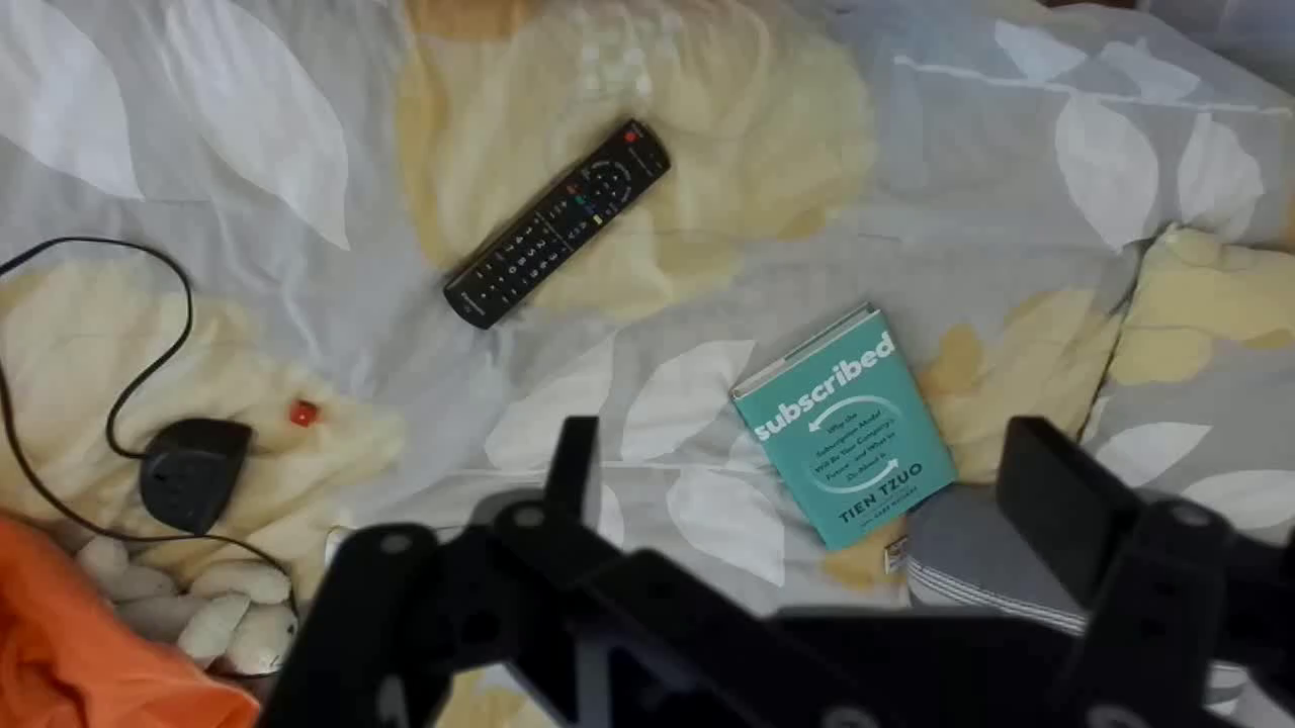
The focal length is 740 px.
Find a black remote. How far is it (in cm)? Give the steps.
Location: (556, 224)
Edges: (456, 311), (657, 136)
Size in the image = √((657 - 456)² + (311 - 136)²) = 267 px
True size ≈ 21.5 cm
Distance = focal length · true size / size in the image = 740 · 21.5 / 267 = 59.6 cm
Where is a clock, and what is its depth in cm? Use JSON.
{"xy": [194, 475], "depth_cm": 59.9}
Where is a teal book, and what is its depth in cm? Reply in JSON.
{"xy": [849, 436], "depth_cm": 75.9}
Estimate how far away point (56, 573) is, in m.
0.583
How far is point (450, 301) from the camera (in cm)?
60.2
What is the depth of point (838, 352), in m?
0.718
